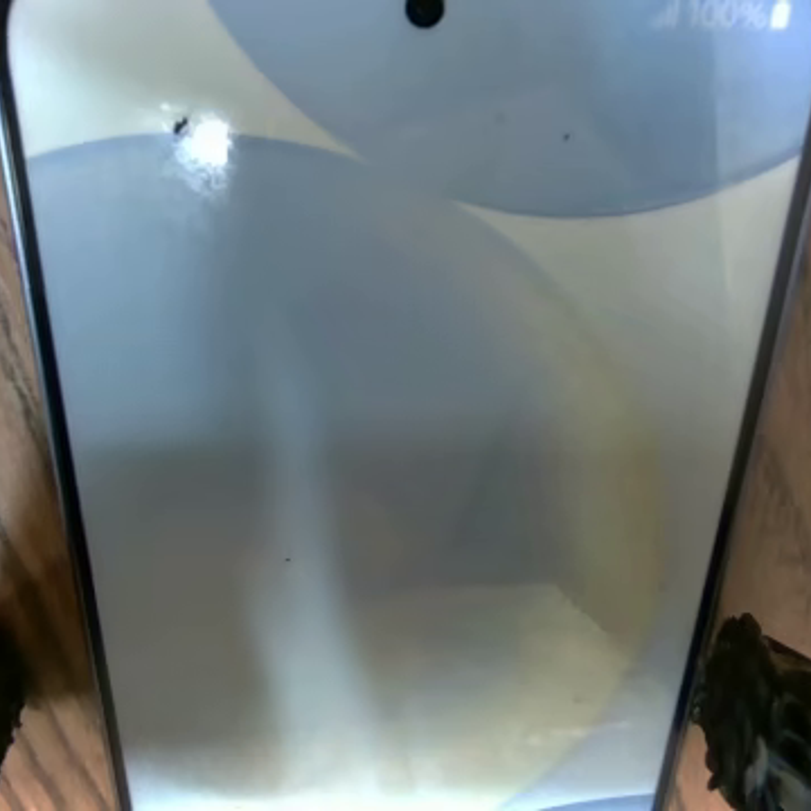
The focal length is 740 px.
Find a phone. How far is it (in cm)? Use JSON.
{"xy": [408, 224], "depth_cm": 7.5}
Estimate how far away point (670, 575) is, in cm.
9.1
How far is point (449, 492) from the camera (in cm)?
8.6
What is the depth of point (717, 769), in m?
0.10
